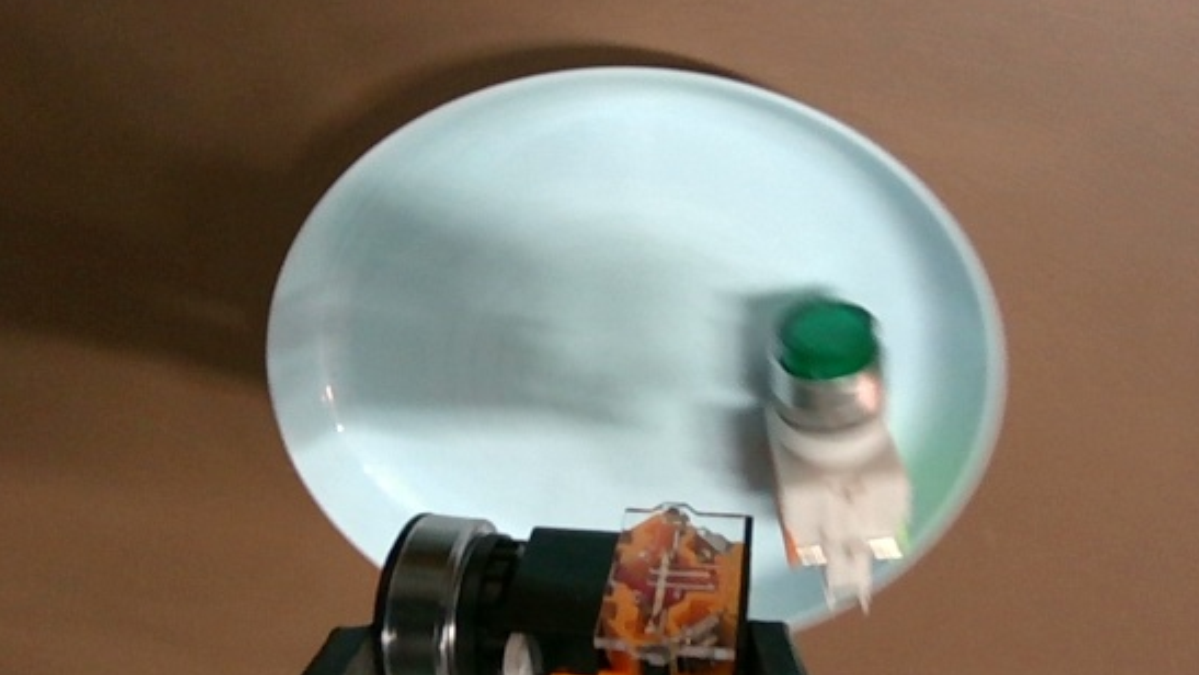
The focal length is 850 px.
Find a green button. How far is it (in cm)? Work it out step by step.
Pixel: (825, 334)
Opposite edges: (779, 340), (875, 340)
Size in the image = 875 - 779 = 96 px
True size ≈ 2.2 cm
Depth = focal length × true size / size in the image = 850 × 2.2 / 96 = 19.5 cm
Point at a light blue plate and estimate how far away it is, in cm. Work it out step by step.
Pixel: (529, 296)
Opposite edges: (280, 282), (1002, 385)
Size in the image = √((1002 - 280)² + (385 - 282)²) = 729 px
True size ≈ 17.4 cm
Depth = focal length × true size / size in the image = 850 × 17.4 / 729 = 20.3 cm
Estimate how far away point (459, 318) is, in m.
0.217
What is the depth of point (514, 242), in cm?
20.4
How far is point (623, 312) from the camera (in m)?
0.215
